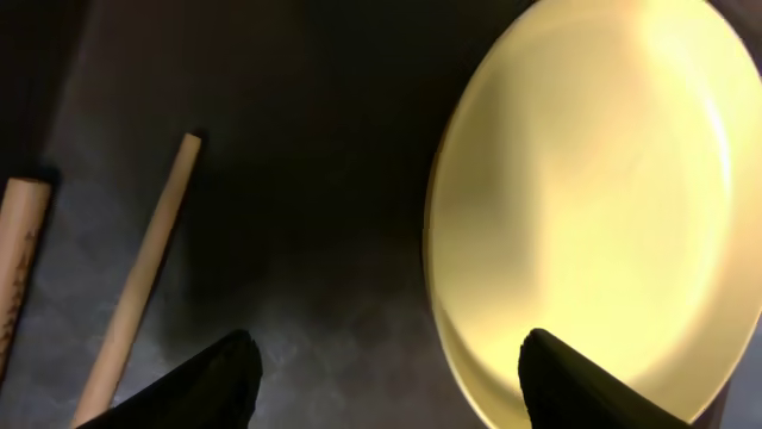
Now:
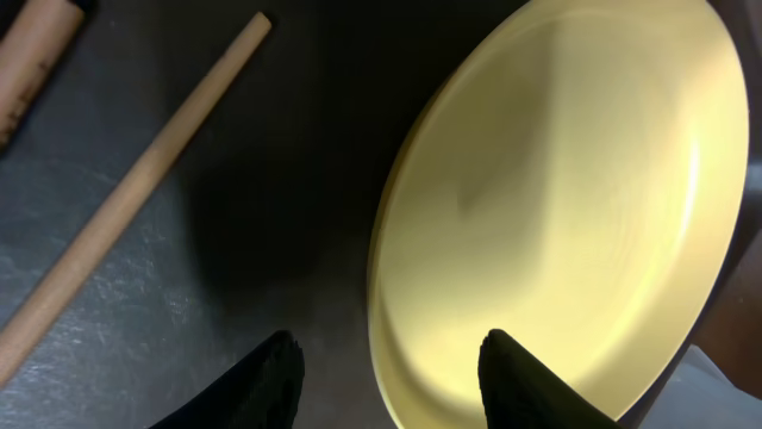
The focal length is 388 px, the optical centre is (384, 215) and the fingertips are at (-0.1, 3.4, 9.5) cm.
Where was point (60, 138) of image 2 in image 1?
[60, 287]
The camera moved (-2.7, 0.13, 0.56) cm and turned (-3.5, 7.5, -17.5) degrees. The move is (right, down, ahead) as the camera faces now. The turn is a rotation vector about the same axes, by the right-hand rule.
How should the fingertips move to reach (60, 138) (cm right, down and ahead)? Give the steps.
Match in image 1: (60, 287)
Lens distortion: small
Corrected for the turn = (60, 287) rotated by (3.5, -7.5, 17.5) degrees = (-40, 149)
Parallax in x = -40 - 60 = -100 px
Pixels from centre = -40 - 384 = -424 px
Depth = (focal length * move right - pixels from centre * move ahead) / parallax = (388 * (-2.7) - (-424) * 0.56) / (-100) = (-1047.6 - (-237.44)) / (-100) = -810.16 / (-100) = 8.1 cm
Right of the camera = (x - centre x) * depth / focal length = (60 - 384) * 8.1 / 388 = -6.8 cm
Down from the camera = (y - centre y) * depth / focal length = (138 - 215) * 8.1 / 388 = -1.6 cm
Offset = (right, down, depth) - fingertips = (-6.8, -1.6, 8.1) - (-0.1, 3.4, 9.5) = (-6.7, -5.0, -1.4) cm
Would the fingertips close on that exact spot? no
